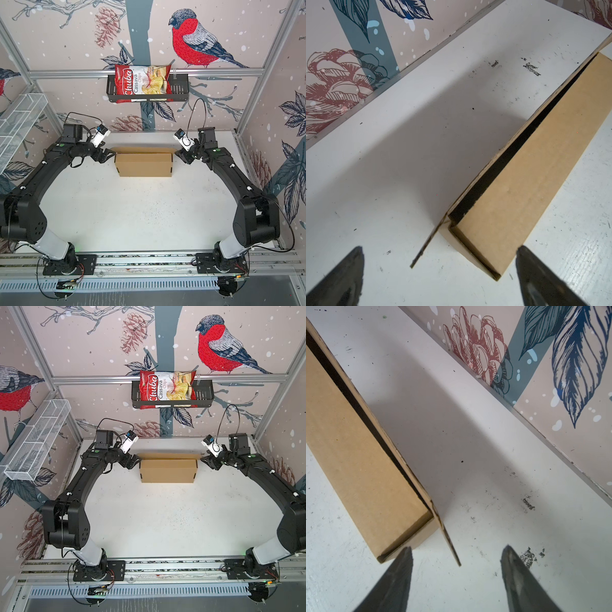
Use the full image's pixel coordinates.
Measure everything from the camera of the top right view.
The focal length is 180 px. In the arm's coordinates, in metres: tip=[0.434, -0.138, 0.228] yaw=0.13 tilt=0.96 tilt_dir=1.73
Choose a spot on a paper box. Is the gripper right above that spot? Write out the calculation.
Paper box: pixel (528, 177)
Where the gripper would land: (442, 254)
Offset right in the image ≈ 0.080 m
Offset up in the image ≈ 0.058 m
Image right, in the arm's axes = (cos(yaw), sin(yaw)) = (cos(0.13), sin(0.13)) = (0.992, 0.130)
Image up, in the arm's axes = (-sin(yaw), cos(yaw)) = (-0.130, 0.992)
Move = offset right × image right + offset up × image up = 0.080 × (0.992, 0.130) + 0.058 × (-0.130, 0.992) = (0.072, 0.068) m
New position = tip + move = (0.434, -0.138) + (0.072, 0.068) = (0.506, -0.070) m
Distance to move = √(0.072² + 0.068²) = 0.099 m
Lined up (within 0.02 m)? 0.099 ≥ 0.02, so no
